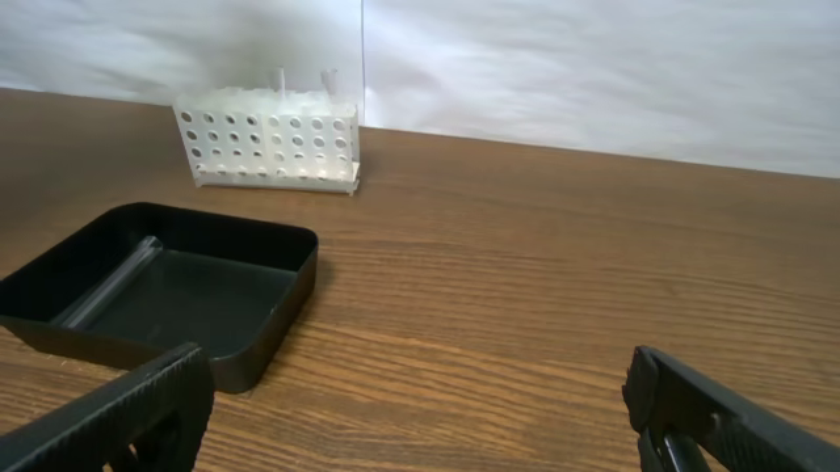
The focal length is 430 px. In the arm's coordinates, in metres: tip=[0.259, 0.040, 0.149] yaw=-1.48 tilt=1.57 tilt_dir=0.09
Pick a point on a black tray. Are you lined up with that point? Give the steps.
Black tray: at (167, 275)
Where the gripper would land, going straight down: below the image
Gap right in the image ≈ -0.215 m
Gap up in the image ≈ 0.193 m
Image right, in the arm's axes = (cos(yaw), sin(yaw)) = (cos(-1.48), sin(-1.48)) = (0.091, -0.996)
Image up, in the arm's axes = (-sin(yaw), cos(yaw)) = (0.996, 0.091)
Move = gap right · image right + gap up · image up = -0.215 · (0.091, -0.996) + 0.193 · (0.996, 0.091) = (0.173, 0.232) m
Goal = tip + move = (0.259, 0.040) + (0.173, 0.232) = (0.432, 0.272) m
Length of the move = √(0.173² + 0.232²) = 0.289 m
Lined up (within 0.02 m)? 0.289 ≥ 0.02, so no
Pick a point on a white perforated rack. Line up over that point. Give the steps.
White perforated rack: at (269, 138)
Where the gripper would land, going straight down: below the image
Gap right in the image ≈ -0.176 m
Gap up in the image ≈ 0.349 m
Image right, in the arm's axes = (cos(yaw), sin(yaw)) = (cos(-1.48), sin(-1.48)) = (0.091, -0.996)
Image up, in the arm's axes = (-sin(yaw), cos(yaw)) = (0.996, 0.091)
Move = gap right · image right + gap up · image up = -0.176 · (0.091, -0.996) + 0.349 · (0.996, 0.091) = (0.332, 0.207) m
Goal = tip + move = (0.259, 0.040) + (0.332, 0.207) = (0.591, 0.247) m
Length of the move = √(0.332² + 0.207²) = 0.391 m
Already lined up (within 0.02 m)? 0.391 ≥ 0.02, so no
